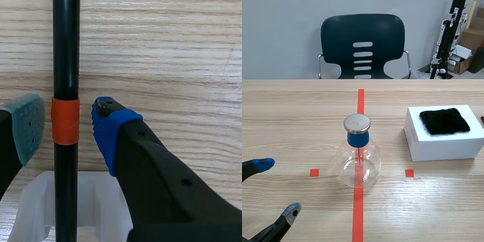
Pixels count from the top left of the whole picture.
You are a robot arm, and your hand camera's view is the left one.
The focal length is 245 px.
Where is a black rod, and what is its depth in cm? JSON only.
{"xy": [66, 36], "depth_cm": 9.4}
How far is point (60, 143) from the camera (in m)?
0.10
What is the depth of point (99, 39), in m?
0.13
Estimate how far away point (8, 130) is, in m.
0.09
